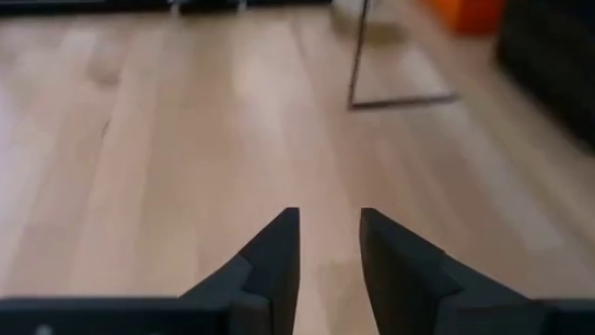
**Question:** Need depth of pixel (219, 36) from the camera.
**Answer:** 52.6 centimeters

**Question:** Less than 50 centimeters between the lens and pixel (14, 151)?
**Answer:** yes

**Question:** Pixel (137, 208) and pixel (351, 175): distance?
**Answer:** 19.5 centimeters

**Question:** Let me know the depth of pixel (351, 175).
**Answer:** 33.9 centimeters

